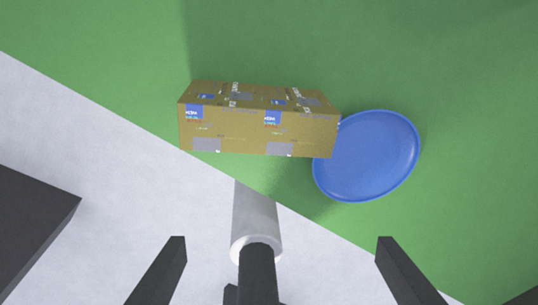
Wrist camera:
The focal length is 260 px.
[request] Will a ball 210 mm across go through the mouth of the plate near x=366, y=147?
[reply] No
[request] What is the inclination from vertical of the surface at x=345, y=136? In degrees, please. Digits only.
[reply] 90
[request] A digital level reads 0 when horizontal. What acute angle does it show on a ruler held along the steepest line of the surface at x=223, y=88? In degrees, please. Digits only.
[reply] 90
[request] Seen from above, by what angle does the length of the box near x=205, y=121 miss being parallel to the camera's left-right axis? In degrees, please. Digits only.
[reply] 6
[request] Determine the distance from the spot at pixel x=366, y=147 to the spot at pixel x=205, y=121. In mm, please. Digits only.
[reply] 233
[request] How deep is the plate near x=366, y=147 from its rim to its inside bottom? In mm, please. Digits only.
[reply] 13
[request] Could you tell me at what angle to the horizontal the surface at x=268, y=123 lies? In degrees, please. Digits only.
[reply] 0
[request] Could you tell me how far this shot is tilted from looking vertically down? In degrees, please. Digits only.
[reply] 30
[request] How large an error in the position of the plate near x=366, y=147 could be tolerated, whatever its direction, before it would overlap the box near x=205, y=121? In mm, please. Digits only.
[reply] 15
